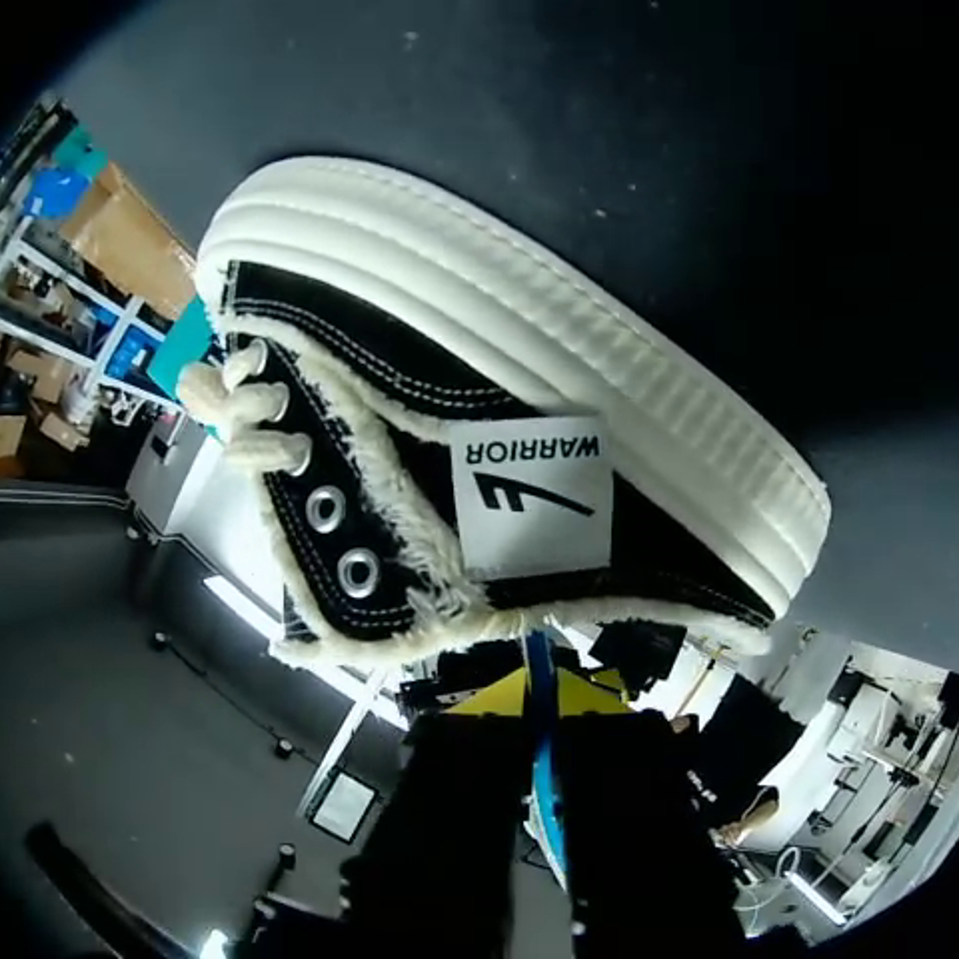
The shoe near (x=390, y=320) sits 88 mm from the camera.
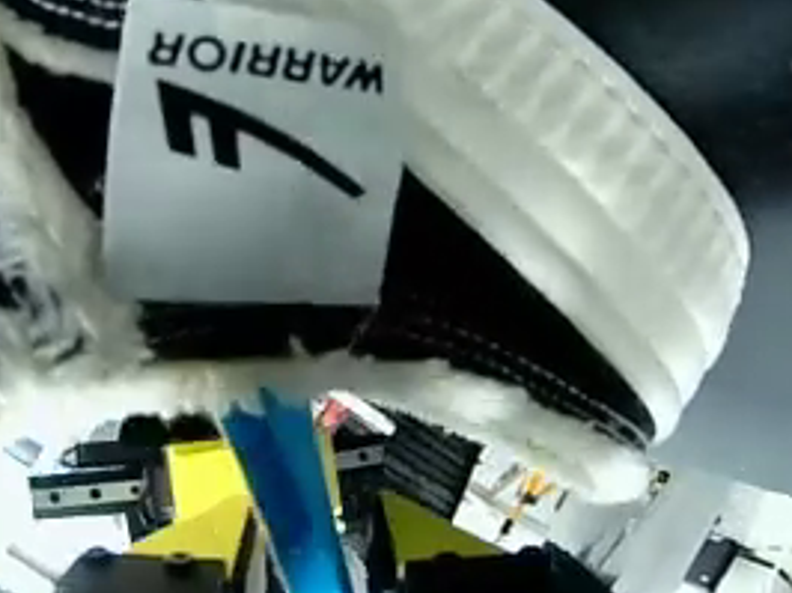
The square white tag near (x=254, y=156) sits 79 mm from the camera.
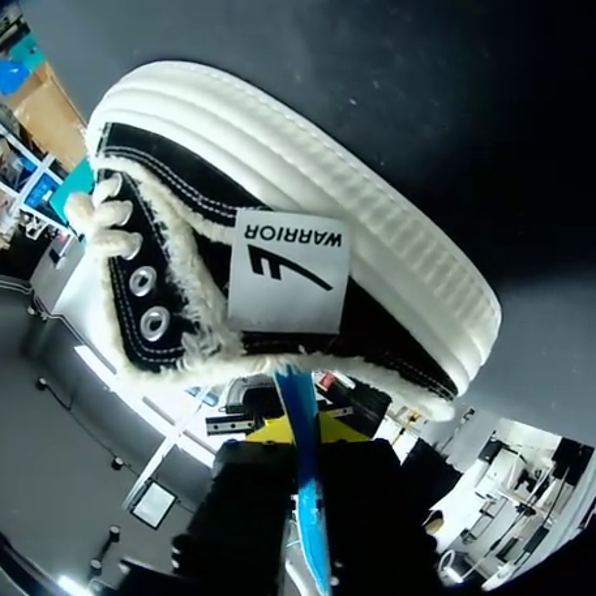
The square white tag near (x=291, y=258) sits 80 mm from the camera.
